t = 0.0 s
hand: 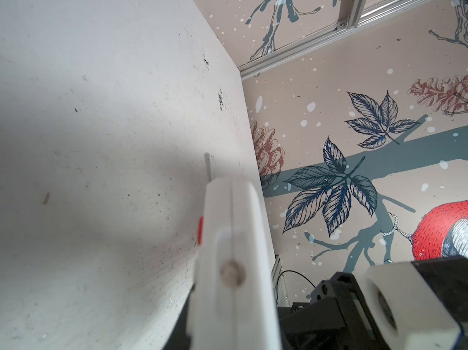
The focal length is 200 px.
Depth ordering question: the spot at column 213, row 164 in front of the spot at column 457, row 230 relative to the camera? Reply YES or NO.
YES
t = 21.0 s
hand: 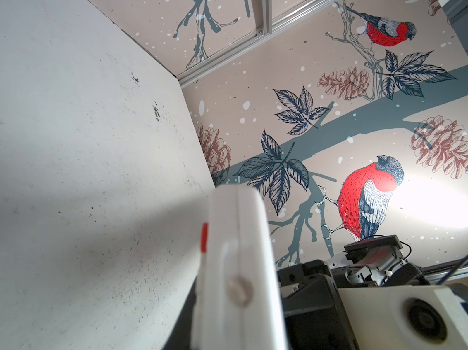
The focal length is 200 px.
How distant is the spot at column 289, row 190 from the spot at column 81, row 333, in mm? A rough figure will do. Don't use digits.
seven hundred twenty-four millimetres
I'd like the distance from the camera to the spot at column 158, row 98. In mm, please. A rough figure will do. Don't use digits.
five hundred eighty-seven millimetres
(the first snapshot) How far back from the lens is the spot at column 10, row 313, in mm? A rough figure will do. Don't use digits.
one hundred six millimetres
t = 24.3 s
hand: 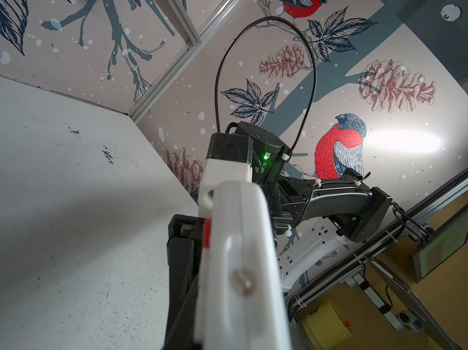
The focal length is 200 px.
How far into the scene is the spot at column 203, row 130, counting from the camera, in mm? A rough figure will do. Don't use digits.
eight hundred thirty-five millimetres
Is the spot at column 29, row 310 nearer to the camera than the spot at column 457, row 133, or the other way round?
the spot at column 29, row 310
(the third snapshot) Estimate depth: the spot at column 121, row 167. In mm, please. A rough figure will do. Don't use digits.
five hundred forty-nine millimetres
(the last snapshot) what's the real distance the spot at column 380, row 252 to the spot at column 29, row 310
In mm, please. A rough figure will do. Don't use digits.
nine hundred forty-eight millimetres
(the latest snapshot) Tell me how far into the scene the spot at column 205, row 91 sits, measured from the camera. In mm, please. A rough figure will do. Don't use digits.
eight hundred twenty-one millimetres
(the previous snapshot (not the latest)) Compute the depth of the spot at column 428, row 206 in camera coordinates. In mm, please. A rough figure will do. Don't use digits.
seven hundred sixteen millimetres
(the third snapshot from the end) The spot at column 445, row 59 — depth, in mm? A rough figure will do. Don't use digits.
six hundred nineteen millimetres
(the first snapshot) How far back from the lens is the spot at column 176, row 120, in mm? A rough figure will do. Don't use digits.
three hundred one millimetres
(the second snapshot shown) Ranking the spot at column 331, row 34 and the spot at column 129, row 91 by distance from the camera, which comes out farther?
the spot at column 331, row 34
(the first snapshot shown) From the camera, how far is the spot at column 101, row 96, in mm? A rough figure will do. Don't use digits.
one hundred eighty-five millimetres
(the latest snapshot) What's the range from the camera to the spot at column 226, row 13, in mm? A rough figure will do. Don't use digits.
seven hundred seventy-one millimetres
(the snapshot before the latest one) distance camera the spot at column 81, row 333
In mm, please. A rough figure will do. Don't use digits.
two hundred eleven millimetres
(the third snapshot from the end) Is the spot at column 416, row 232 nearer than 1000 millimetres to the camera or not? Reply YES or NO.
YES
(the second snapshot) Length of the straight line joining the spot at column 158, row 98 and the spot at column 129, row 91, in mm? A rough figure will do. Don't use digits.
one hundred forty millimetres
